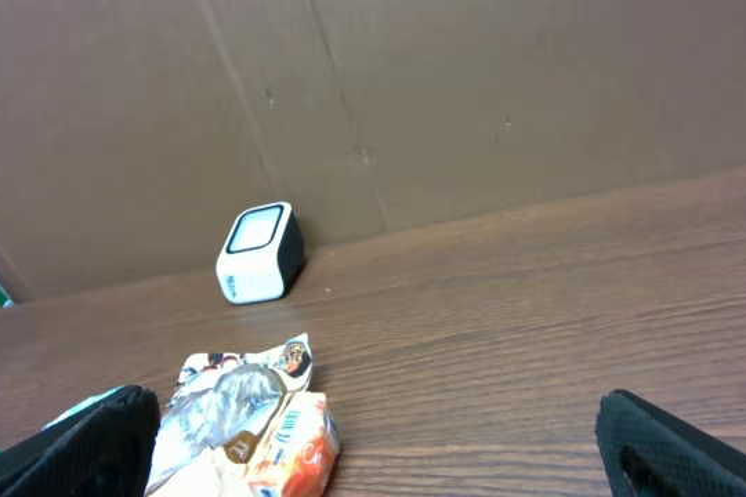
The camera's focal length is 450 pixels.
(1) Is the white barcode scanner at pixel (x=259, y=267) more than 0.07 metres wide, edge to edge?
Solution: Yes.
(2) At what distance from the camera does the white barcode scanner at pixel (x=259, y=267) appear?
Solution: 55.5 centimetres.
